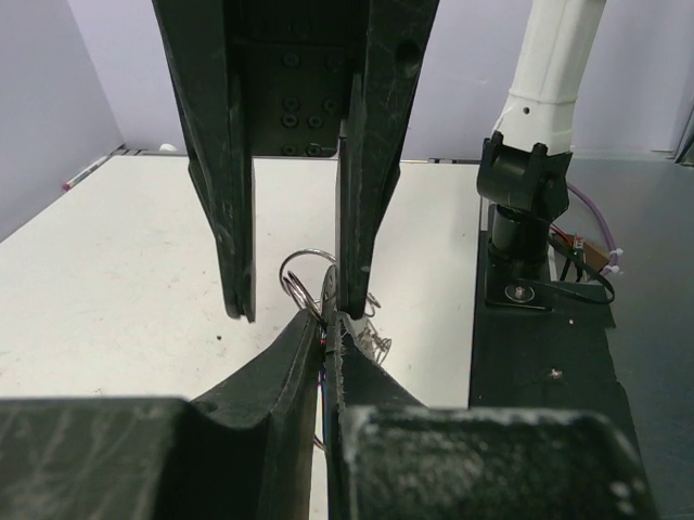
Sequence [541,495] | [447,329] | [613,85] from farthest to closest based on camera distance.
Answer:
1. [613,85]
2. [447,329]
3. [541,495]

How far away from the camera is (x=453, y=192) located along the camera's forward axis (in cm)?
69.7

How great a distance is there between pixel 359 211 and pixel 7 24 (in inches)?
34.29

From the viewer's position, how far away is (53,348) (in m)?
0.52

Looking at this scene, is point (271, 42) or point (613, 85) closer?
point (271, 42)

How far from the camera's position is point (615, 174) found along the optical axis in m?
0.70

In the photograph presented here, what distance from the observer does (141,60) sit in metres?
0.87

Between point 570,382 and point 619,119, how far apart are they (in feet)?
1.63

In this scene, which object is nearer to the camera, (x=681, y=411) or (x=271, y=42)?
(x=271, y=42)

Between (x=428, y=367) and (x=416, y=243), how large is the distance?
0.20m

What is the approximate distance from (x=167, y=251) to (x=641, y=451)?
580 mm

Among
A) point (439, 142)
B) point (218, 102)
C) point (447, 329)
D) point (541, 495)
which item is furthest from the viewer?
point (439, 142)

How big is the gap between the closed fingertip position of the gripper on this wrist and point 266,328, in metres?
0.38

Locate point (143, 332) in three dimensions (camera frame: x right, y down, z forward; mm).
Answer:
(-231, 82, 527)

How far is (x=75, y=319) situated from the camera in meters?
0.55

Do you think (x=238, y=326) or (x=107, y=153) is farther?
(x=107, y=153)

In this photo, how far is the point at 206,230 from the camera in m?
0.68

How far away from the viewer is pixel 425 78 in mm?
758

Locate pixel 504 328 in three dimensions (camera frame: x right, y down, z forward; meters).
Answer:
(0.162, 0.071, 0.481)

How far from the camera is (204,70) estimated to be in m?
0.13

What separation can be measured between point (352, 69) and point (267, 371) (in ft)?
0.36

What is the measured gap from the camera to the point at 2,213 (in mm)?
753

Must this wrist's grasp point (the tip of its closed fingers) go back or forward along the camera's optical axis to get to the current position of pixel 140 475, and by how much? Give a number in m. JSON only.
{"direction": "back", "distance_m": 0.119}

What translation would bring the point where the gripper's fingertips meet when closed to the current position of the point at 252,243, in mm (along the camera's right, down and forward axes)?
(-23, -24, 1)

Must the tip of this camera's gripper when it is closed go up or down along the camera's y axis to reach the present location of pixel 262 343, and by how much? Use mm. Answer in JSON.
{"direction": "down", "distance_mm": 70}

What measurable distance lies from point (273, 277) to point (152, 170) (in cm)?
42.3

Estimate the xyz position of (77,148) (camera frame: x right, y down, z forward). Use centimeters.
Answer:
(-51.6, -21.3, 88.7)
